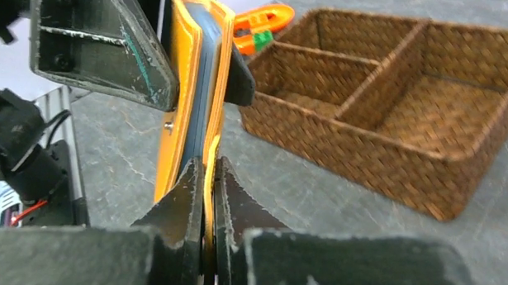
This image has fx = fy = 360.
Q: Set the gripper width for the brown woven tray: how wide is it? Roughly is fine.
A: 27 centimeters.
